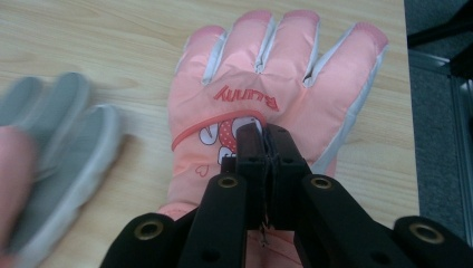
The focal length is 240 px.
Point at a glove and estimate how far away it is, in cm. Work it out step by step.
Pixel: (59, 140)
Edges: (60, 76), (60, 236)
Size in pixels = 236 - 76 = 160 px
Actual size: about 9.7 cm
Depth = focal length * actual size / size in pixels = 240 * 9.7 / 160 = 14.6 cm
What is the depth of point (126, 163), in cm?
16.7
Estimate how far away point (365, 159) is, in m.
0.179
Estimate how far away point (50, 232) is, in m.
0.130
